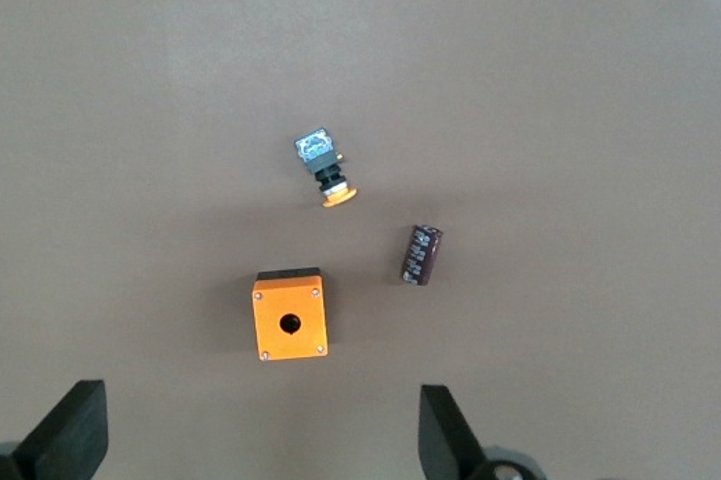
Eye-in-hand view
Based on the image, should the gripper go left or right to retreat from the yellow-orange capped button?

left

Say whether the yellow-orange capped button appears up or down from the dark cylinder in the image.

up

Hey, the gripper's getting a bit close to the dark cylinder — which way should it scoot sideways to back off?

left

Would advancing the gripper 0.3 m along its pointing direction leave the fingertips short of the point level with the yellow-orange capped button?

yep

